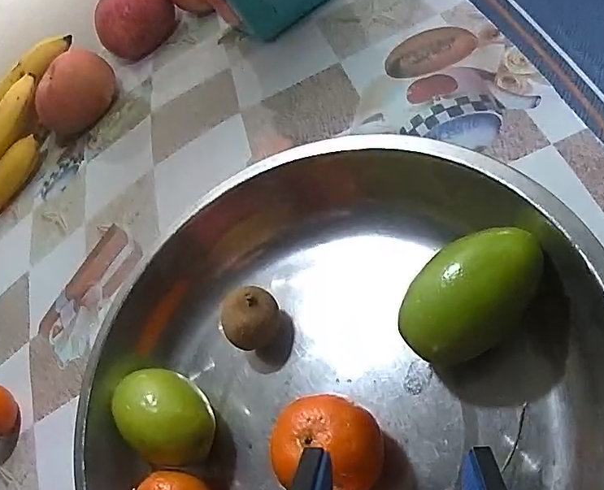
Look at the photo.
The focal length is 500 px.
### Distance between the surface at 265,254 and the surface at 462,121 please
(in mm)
113 mm

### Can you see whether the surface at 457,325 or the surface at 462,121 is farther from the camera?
The surface at 462,121

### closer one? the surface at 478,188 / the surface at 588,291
The surface at 588,291

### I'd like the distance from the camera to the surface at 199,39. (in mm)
386 mm

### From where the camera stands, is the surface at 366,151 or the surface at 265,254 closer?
The surface at 366,151

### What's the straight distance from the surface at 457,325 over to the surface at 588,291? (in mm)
45 mm

